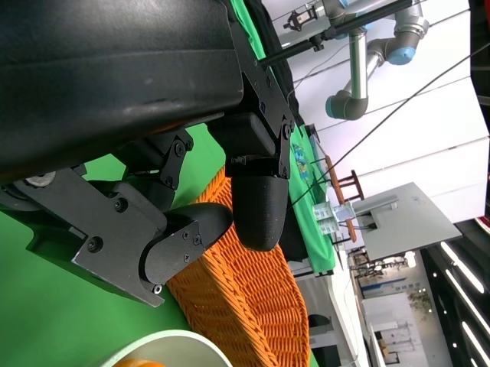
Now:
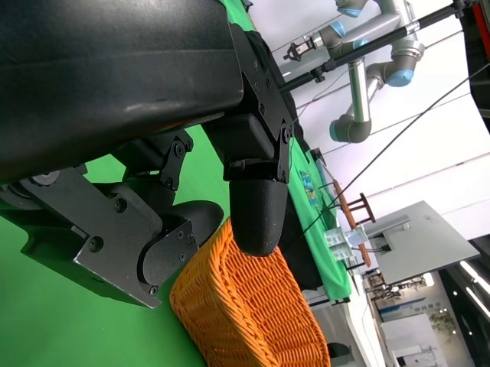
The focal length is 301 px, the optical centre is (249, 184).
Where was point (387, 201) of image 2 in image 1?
[378, 181]
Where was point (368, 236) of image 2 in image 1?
[356, 214]
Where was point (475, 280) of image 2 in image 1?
[454, 263]
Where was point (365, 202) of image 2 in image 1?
[355, 180]
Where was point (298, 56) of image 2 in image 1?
[299, 26]
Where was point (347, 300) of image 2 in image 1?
[331, 272]
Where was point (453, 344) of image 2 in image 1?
[428, 321]
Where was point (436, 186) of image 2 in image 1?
[426, 169]
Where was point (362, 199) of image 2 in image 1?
[353, 176]
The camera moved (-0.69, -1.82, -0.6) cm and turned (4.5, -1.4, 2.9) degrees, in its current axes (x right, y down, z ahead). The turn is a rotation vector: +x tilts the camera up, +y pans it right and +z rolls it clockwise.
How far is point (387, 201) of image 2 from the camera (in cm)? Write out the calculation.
In image 1: (378, 181)
Lens distortion: small
Corrected for the turn = (378, 181) rotated by (-4.5, 1.4, -2.9) degrees = (387, 198)
Parallax in y = 198 - 201 = -3 px, too small to triangulate
Depth ≈ 188.8 cm
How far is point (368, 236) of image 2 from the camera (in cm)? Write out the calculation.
In image 1: (356, 214)
Lens distortion: small
Corrected for the turn = (356, 214) rotated by (-4.5, 1.4, -2.9) degrees = (368, 233)
Parallax in y = 233 - 236 = -3 px, too small to triangulate
Depth ≈ 143.7 cm
